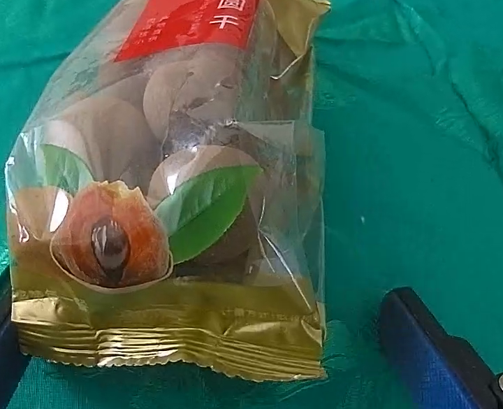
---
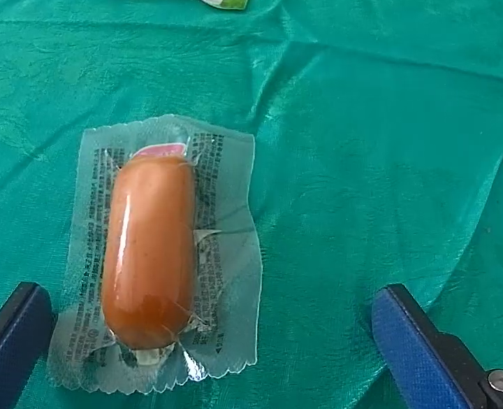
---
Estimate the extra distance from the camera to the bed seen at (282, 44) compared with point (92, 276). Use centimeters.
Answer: 6.5cm.
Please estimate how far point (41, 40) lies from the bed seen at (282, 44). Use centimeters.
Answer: 11.8cm.
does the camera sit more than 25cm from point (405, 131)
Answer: No.
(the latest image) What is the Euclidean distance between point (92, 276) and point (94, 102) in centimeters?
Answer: 7.5cm.
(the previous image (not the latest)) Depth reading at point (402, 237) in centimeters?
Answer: 13.5cm.
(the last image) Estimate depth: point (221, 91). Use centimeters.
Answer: 16.7cm.
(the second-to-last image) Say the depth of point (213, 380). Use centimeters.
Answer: 10.8cm.
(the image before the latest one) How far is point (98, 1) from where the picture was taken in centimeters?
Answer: 19.7cm.
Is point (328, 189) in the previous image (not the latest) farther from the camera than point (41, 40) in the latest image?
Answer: No.
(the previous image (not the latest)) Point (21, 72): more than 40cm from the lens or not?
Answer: No.
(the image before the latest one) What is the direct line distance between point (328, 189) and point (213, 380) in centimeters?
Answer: 7.1cm.
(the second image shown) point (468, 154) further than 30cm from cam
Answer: No.
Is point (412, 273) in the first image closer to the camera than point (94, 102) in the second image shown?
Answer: Yes.
